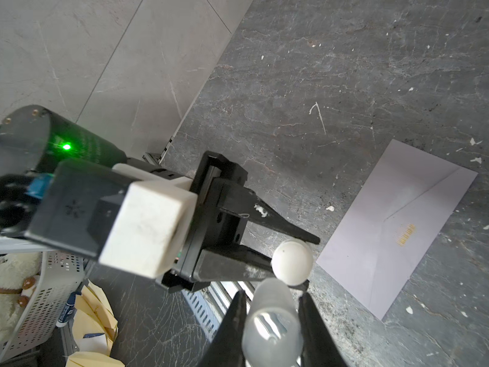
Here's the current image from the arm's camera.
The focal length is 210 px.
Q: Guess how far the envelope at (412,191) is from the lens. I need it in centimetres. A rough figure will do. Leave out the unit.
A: 29
